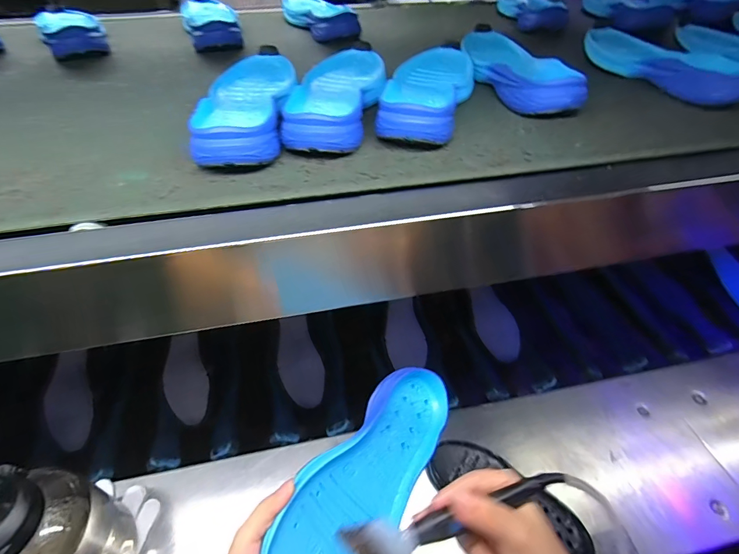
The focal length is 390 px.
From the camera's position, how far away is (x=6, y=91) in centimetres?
49.4

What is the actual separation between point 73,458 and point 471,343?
687 millimetres

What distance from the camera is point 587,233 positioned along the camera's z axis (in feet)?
3.570

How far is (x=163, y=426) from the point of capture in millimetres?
622

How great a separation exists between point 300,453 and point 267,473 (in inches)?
2.03

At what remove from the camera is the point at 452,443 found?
0.574 meters

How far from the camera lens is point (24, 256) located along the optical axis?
0.905ft

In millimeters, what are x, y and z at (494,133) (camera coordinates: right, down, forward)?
(136, -158, 424)

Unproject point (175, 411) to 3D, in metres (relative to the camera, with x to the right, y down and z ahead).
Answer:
(-0.315, 0.216, 0.630)

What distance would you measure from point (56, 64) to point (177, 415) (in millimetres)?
572

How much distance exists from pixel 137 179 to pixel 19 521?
32.3 cm

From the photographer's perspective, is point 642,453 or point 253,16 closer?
point 642,453

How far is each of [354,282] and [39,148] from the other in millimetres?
390

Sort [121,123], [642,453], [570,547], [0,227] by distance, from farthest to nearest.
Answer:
[642,453] → [570,547] → [121,123] → [0,227]

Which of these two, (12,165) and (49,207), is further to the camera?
(12,165)

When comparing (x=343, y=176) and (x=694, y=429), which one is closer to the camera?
(x=343, y=176)

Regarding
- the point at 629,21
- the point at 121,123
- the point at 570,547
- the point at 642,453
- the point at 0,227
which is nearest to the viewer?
the point at 0,227

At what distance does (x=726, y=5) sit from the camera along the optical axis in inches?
28.99

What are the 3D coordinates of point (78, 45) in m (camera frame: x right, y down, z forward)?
(-0.424, -0.338, 0.538)

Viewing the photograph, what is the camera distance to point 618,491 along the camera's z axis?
0.574 metres

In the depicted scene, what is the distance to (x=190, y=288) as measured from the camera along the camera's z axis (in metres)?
0.596

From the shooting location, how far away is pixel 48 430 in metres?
0.596

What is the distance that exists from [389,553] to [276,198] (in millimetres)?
284
